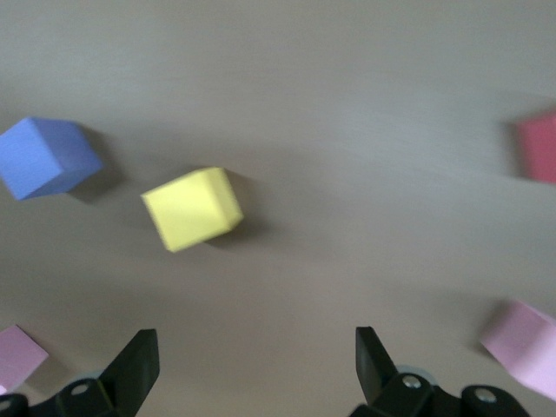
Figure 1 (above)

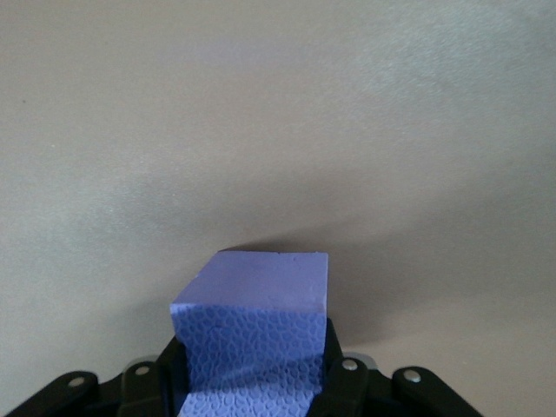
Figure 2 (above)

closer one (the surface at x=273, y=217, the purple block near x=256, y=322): The purple block near x=256, y=322
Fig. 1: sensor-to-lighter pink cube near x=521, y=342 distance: 326 millimeters
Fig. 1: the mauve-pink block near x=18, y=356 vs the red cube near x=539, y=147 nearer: The red cube
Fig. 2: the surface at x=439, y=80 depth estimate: 154 millimeters
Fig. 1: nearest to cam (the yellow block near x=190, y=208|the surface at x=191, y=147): The yellow block near x=190, y=208
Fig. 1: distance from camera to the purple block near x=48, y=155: 317 millimeters
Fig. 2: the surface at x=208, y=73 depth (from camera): 166 millimeters
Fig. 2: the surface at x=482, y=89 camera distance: 152 millimeters
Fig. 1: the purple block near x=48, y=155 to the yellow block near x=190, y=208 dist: 146 millimeters
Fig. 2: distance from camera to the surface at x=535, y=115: 152 millimeters
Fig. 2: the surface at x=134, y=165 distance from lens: 181 millimeters
